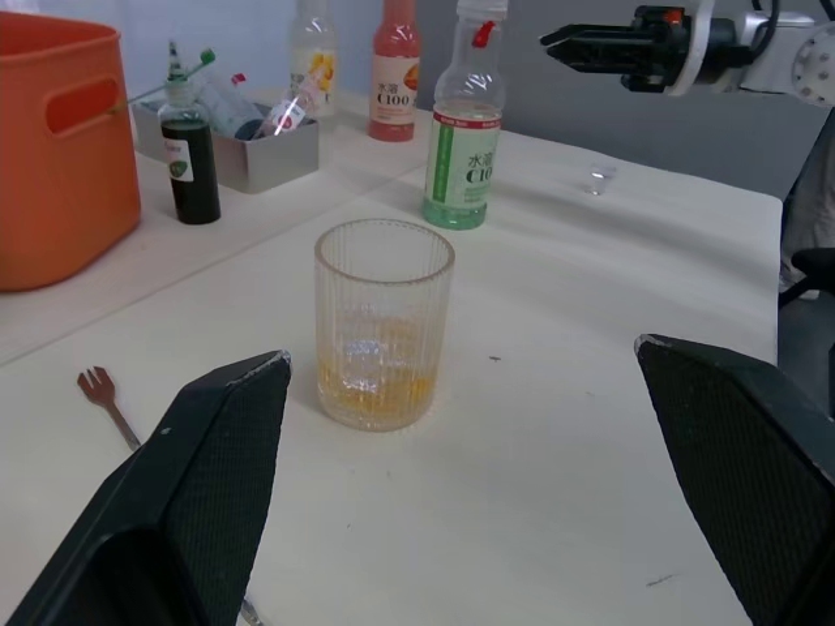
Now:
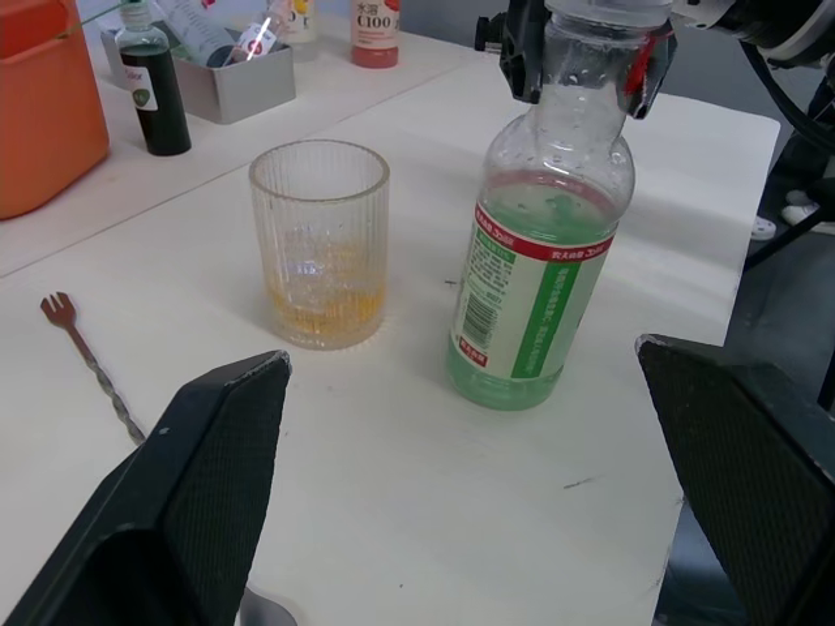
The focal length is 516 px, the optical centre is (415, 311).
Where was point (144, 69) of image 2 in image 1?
[184, 142]
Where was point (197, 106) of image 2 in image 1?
[227, 176]
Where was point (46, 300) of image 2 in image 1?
[83, 375]
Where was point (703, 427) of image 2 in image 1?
on the gripper
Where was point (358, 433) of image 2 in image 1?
[418, 522]
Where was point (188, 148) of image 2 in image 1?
[218, 217]
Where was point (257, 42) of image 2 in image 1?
[286, 117]
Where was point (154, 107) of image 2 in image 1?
[190, 178]
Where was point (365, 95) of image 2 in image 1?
[386, 168]
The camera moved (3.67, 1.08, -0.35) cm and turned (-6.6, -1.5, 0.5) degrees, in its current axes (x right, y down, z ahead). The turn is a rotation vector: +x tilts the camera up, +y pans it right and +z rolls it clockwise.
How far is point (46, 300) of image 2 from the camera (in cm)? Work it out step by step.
Match in image 1: (83, 375)
Lens distortion: small
With the camera's turn undone = (83, 375) rotated by (6.6, 1.5, -0.5) degrees = (105, 317)
Shift in x = 105 − 46 = 59 px
Pixels from centre = 105 − 415 = -310 px
Depth = (focal length × move right − pixels from centre × move ahead) / shift = (516 × 3.67 − (-310) × (-0.35)) / 59 = (1893.72 − 108.5) / 59 = 1785.22 / 59 = 30.3 cm
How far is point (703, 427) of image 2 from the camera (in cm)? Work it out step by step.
Match in image 1: it moves with the camera, so can't triangulate
Estimated depth ≈ 7.9 cm
